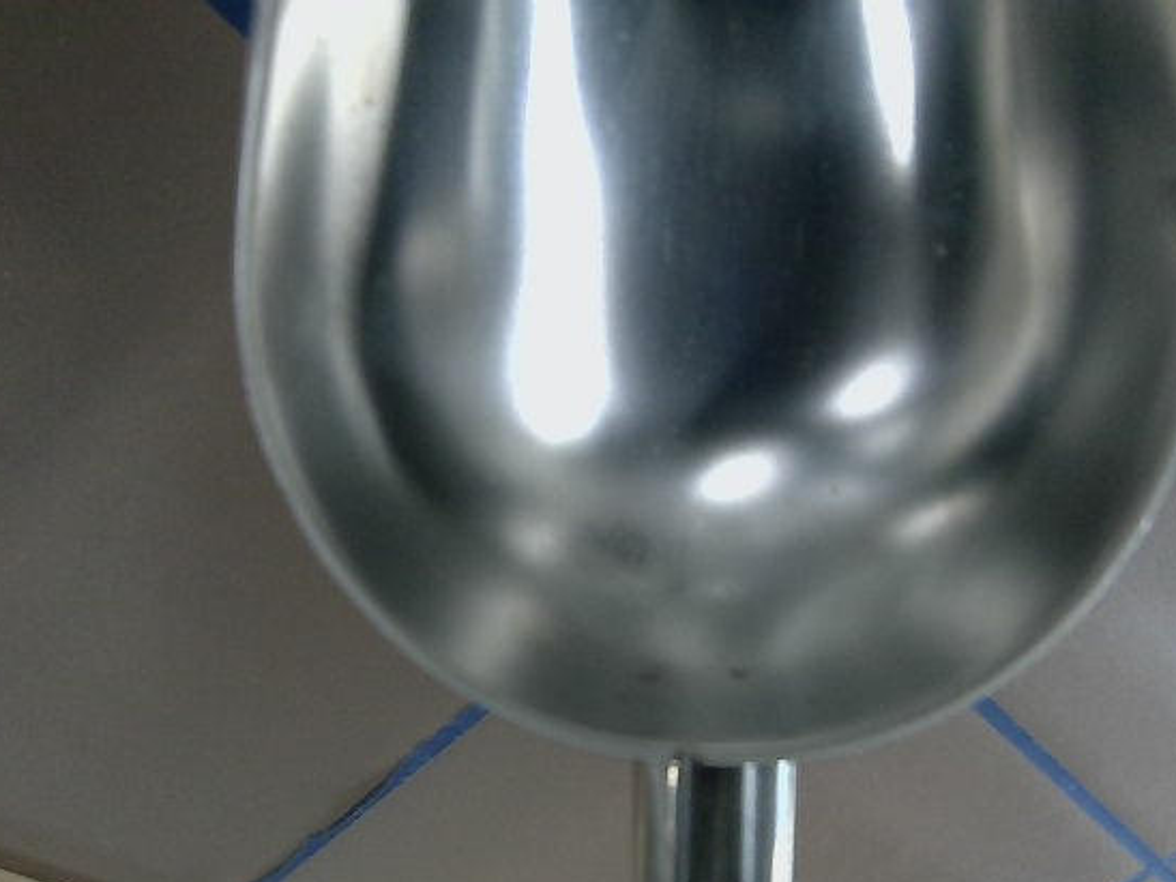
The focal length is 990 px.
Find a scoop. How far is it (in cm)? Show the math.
Position in the image: (722, 359)
Opposite edges: (299, 515), (1149, 515)
Apparent span = 1149 - 299 = 850 px
Real span ~ 10.2 cm
Depth = focal length * real span / apparent span = 990 * 10.2 / 850 = 11.9 cm
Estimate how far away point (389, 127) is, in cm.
12.3
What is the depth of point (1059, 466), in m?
0.117
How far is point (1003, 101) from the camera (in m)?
0.121
